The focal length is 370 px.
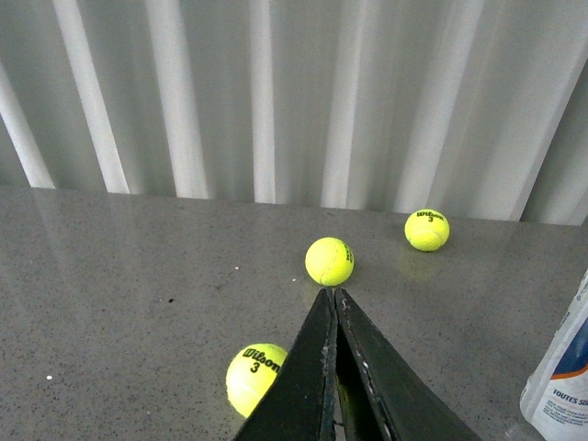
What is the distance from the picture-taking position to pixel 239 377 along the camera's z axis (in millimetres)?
322

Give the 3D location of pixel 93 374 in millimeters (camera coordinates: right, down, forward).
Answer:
(-209, 155, 378)

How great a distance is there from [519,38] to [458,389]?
515 mm

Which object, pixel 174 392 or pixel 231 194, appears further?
pixel 231 194

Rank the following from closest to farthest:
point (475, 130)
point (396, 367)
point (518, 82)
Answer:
point (396, 367), point (518, 82), point (475, 130)

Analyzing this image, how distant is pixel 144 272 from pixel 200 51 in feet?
1.160

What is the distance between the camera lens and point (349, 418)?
79 millimetres

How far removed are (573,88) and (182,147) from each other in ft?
2.146

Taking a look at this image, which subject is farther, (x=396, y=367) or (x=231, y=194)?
(x=231, y=194)

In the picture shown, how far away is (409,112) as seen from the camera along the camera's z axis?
0.625m

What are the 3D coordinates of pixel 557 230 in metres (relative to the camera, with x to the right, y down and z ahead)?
(0.503, 0.008, 0.693)

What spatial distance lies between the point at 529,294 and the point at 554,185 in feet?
0.892

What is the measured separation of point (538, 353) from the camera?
0.434 meters

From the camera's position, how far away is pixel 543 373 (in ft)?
1.053

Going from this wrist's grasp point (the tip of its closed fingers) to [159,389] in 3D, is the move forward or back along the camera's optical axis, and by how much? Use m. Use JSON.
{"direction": "forward", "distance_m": 0.266}

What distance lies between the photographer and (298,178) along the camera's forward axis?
704 mm

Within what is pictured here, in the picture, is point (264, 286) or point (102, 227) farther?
point (102, 227)

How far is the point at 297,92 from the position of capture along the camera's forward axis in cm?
61.2

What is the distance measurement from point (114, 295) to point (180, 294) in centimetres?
8.6

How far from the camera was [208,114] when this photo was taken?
638 millimetres

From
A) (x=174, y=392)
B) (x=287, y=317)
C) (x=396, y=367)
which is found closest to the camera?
(x=396, y=367)

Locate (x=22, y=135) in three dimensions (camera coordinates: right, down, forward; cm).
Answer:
(-49.9, -16.6, 66.9)

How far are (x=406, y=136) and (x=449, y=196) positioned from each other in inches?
6.09

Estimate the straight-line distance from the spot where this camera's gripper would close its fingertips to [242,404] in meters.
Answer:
0.262

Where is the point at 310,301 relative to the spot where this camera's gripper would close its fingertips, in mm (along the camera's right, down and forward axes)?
(13, 79, 386)

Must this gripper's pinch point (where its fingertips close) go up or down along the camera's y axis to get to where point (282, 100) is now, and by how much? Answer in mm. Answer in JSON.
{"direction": "up", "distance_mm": 229}

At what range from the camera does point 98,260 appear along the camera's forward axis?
0.541 m
